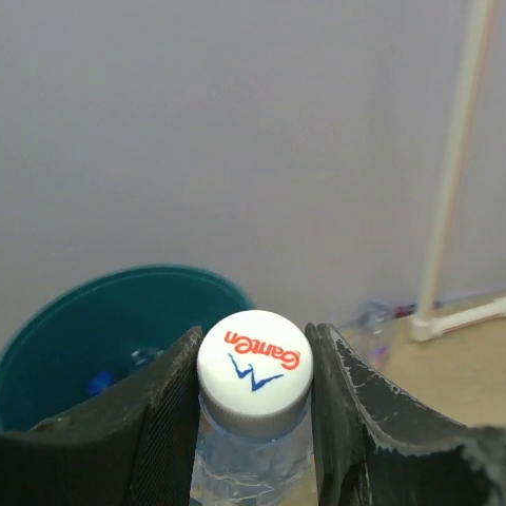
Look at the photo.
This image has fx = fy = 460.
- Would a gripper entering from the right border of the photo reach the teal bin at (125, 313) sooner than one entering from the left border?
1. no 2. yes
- 1
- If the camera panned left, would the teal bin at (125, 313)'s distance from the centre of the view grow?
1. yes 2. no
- 2
